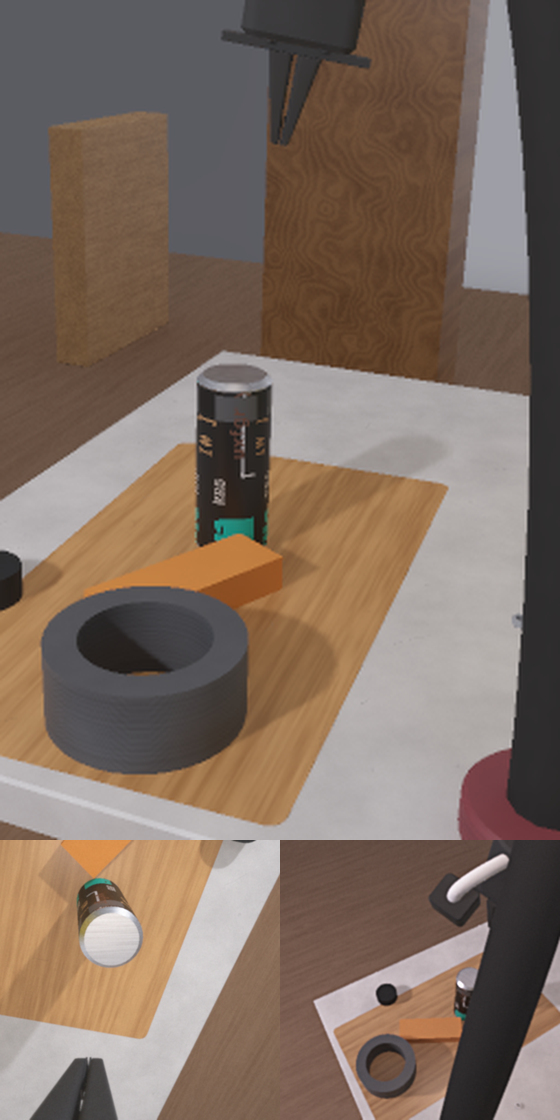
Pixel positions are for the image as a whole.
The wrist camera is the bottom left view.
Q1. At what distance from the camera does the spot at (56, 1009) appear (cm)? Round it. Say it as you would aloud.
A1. forty-six centimetres

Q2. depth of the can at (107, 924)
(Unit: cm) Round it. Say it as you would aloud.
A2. twenty-eight centimetres

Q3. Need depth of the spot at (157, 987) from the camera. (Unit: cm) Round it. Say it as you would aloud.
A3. forty-seven centimetres

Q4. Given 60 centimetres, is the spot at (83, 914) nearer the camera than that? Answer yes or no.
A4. yes

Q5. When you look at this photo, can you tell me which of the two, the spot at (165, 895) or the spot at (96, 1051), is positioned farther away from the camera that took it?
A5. the spot at (96, 1051)

